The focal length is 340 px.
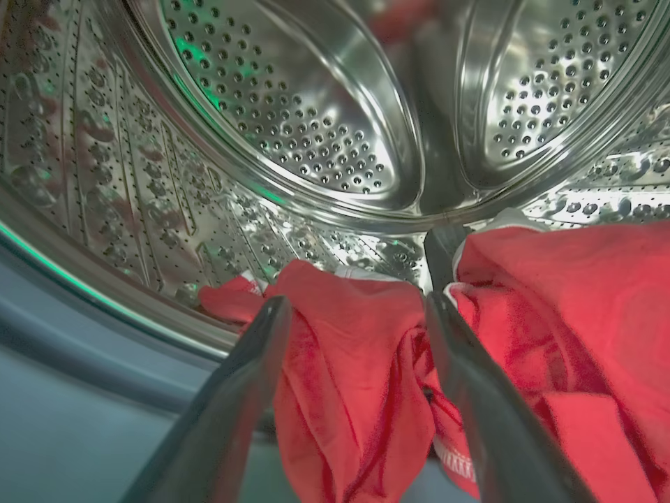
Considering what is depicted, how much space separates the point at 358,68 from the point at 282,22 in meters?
0.07

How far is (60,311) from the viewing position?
14.8cm

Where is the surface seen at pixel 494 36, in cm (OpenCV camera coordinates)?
(13.3, -17.9, 27.4)

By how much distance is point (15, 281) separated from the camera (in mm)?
143

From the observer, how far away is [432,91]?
0.31 m

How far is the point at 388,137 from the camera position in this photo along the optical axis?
349 mm

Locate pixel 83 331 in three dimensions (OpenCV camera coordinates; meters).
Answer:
(-0.105, 0.034, 0.149)

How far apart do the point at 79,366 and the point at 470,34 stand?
339mm

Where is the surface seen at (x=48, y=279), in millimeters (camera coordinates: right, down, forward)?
(-122, 12, 152)

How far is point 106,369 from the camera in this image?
145mm

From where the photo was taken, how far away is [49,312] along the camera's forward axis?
14.5 centimetres

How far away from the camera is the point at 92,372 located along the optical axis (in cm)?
14.1

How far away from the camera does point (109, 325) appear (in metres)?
0.16

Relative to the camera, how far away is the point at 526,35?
269 millimetres
